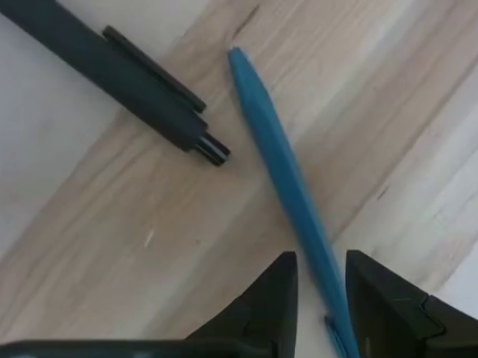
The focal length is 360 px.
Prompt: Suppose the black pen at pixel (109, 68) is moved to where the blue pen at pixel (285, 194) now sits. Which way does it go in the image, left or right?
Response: right

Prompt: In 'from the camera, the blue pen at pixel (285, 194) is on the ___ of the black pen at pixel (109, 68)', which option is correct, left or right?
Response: right

